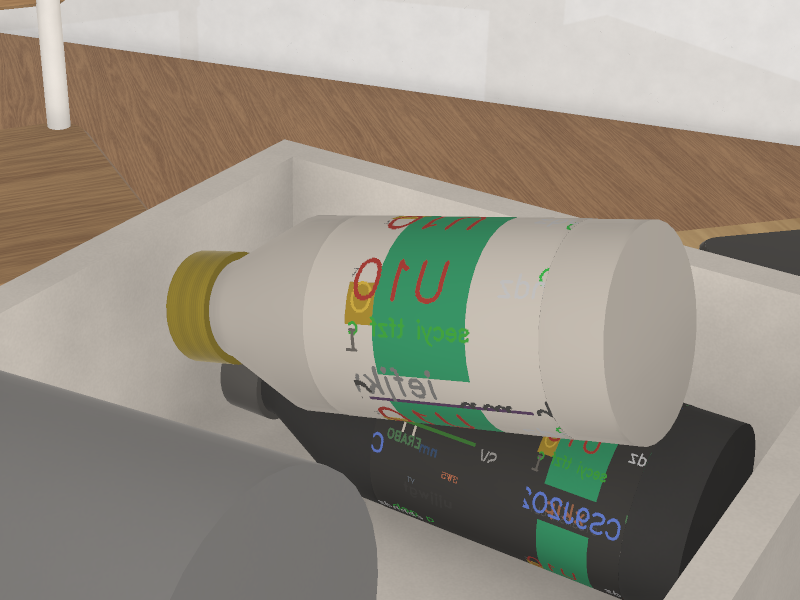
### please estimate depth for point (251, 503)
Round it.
Roughly 23 cm.

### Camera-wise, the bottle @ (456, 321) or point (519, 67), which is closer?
The bottle @ (456, 321).

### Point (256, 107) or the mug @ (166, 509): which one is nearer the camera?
The mug @ (166, 509).

